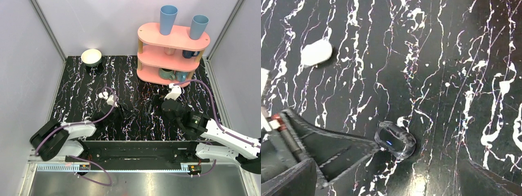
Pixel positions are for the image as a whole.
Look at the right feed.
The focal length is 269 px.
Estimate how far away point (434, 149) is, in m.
0.389
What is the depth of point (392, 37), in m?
0.462
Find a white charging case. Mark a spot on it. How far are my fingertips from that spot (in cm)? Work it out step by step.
Where the fingertips would meet: pixel (385, 166), depth: about 14.9 cm
White charging case: pixel (316, 52), depth: about 50.7 cm
Forward = object depth - fingertip depth = 50.7 - 14.9 = 35.8 cm
Right of the fingertips: about -13.5 cm
Down from the fingertips: about -17.0 cm
Total distance = sqrt(forward^2 + right^2 + down^2) = sqrt(35.8^2 + (-13.5)^2 + (-17.0)^2) = 41.9 cm
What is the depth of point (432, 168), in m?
0.384
